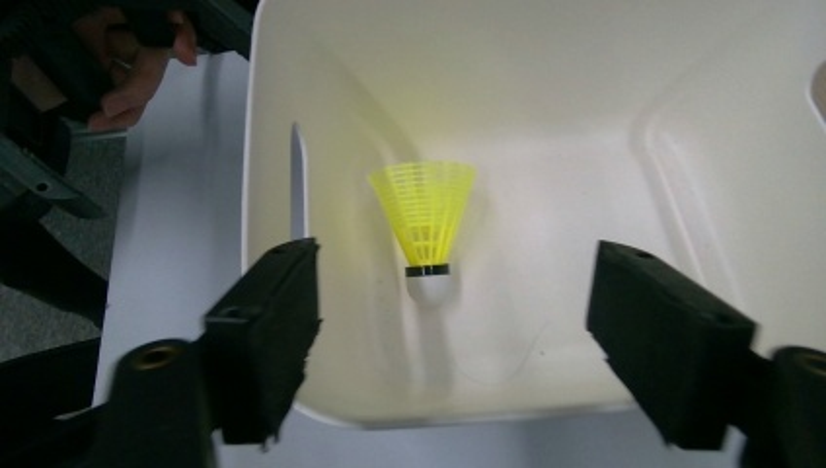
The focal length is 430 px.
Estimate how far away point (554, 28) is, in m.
0.226
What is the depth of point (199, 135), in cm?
32.1
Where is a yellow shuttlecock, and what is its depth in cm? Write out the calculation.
Position in the image: (423, 190)
Edge pixels: (421, 162), (421, 275)
Size in the image = 275 - 162 = 113 px
Actual size ~ 6.5 cm
Depth = focal length * actual size / size in the image = 430 * 6.5 / 113 = 24.7 cm
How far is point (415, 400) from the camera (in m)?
0.237
